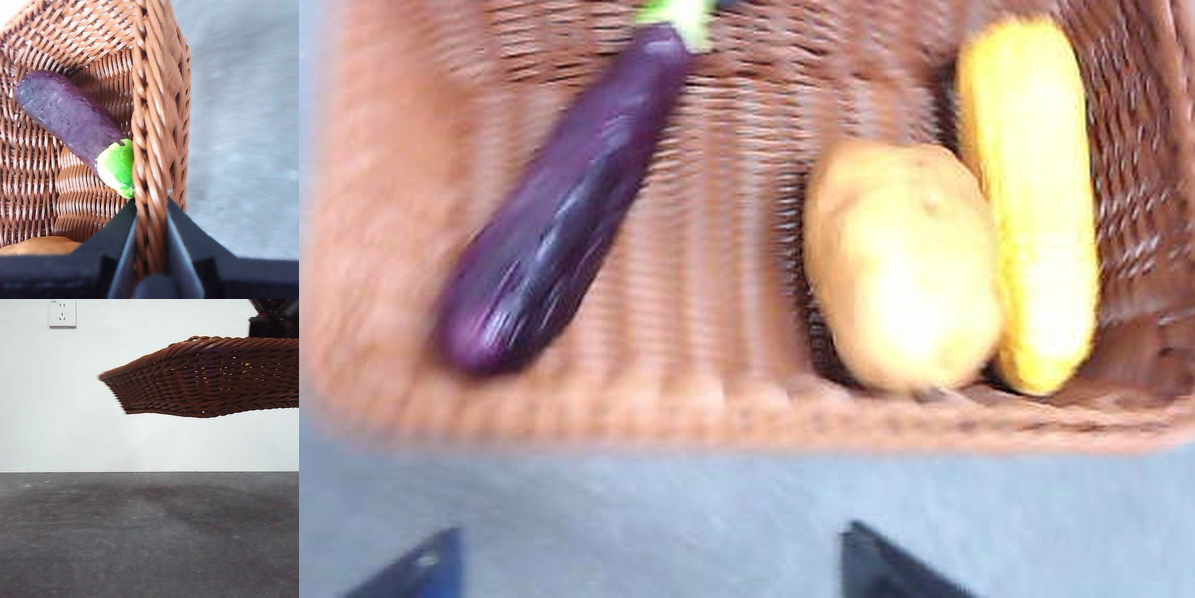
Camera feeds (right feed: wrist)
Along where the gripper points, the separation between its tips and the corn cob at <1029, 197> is 9 inches.
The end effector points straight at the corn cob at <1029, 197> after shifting 5 inches right and 0 inches up.
